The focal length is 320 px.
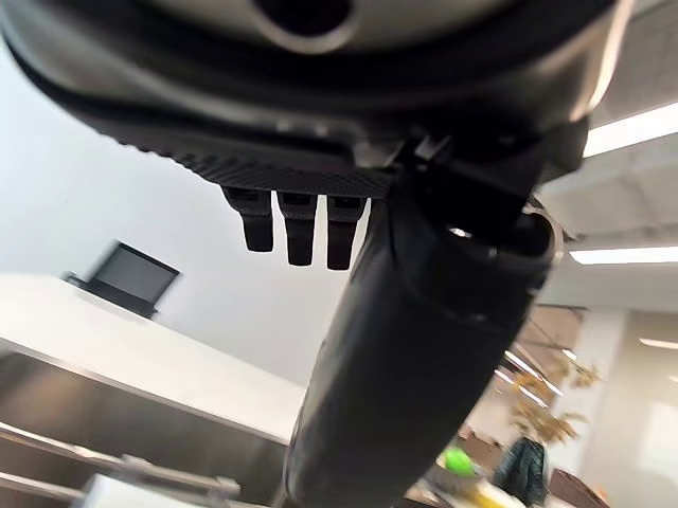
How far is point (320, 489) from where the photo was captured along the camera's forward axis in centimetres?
8.4

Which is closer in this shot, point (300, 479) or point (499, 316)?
point (499, 316)

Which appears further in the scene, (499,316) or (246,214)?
(246,214)

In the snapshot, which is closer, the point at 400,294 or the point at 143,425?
the point at 400,294

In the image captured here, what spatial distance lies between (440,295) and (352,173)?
2.9 centimetres

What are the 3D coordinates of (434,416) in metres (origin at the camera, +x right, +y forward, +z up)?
(0.016, 0.064, -0.030)

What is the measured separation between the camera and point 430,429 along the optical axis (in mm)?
66

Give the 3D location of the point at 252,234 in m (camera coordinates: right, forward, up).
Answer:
(-0.047, 0.149, 0.015)

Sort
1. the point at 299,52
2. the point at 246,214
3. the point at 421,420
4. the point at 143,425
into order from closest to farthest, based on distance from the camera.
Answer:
the point at 299,52
the point at 421,420
the point at 246,214
the point at 143,425

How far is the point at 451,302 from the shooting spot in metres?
0.053

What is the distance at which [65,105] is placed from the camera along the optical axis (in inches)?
1.83

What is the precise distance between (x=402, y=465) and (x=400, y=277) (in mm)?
47

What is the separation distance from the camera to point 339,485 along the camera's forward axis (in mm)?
81

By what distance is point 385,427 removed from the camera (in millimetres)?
67

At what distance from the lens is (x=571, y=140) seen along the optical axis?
0.055m

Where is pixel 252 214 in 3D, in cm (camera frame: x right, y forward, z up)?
(-4.3, 13.6, 2.2)

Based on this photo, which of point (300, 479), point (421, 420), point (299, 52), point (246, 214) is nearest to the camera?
point (299, 52)

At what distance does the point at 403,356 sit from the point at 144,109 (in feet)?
0.186

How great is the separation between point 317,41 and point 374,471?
85 mm

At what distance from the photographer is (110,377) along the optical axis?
0.369 m

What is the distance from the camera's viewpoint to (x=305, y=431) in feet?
0.276

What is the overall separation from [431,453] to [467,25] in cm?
7.8

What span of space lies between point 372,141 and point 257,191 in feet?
0.238
